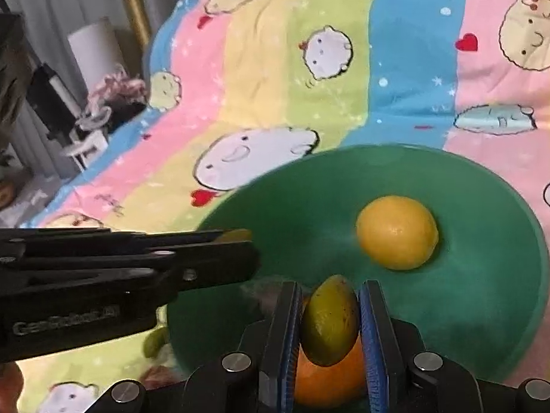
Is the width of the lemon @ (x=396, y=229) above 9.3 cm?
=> Nope
